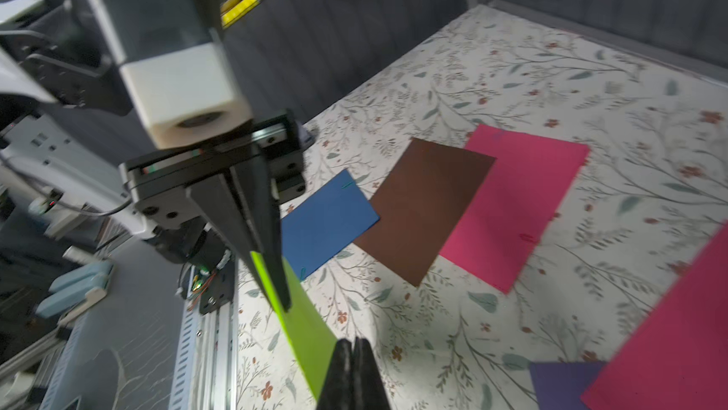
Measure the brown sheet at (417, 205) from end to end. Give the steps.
Physical size ≈ 20.7 cm
Edges: (382, 263), (453, 147)
Apparent size = √((453 − 382)² + (263 − 147)²) = 136 px
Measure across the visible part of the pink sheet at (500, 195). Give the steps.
Physical size ≈ 20.7 cm
Edges: (460, 266), (534, 136)
Apparent size = √((534 − 460)² + (266 − 136)²) = 150 px
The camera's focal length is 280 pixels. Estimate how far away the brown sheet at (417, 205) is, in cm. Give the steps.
Distance = focal length × physical size ÷ apparent size = 280 × 20.7 ÷ 136 = 42.6 cm
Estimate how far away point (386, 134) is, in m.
0.555
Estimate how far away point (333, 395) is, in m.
0.069
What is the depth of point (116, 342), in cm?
58.1
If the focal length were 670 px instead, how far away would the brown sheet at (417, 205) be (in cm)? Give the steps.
Distance = focal length × physical size ÷ apparent size = 670 × 20.7 ÷ 136 = 102.0 cm
